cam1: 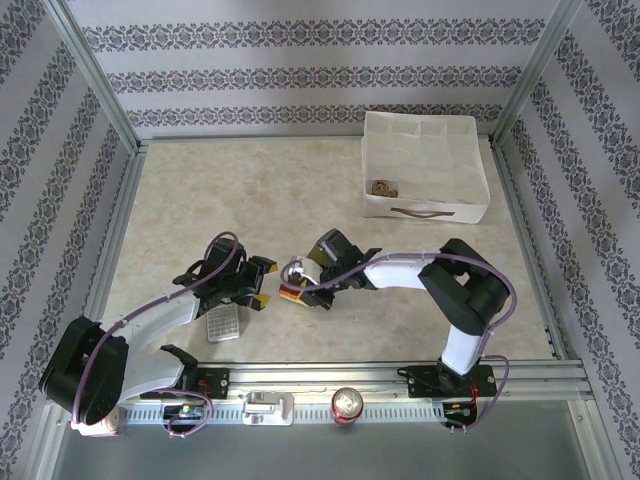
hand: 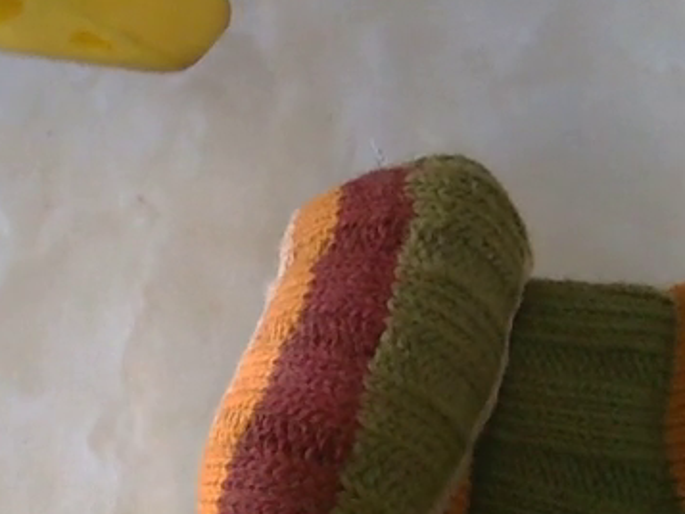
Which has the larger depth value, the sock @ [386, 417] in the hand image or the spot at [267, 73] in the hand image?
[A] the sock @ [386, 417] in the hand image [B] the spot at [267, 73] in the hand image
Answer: B
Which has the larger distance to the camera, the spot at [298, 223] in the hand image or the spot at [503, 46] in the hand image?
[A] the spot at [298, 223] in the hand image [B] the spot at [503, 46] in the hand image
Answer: B
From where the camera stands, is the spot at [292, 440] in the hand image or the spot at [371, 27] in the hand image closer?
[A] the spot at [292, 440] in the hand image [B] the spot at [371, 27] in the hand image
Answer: A
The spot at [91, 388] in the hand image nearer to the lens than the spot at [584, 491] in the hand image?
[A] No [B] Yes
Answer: A
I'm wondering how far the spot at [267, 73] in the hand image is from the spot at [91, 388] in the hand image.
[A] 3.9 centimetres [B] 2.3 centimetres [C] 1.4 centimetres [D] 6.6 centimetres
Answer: D
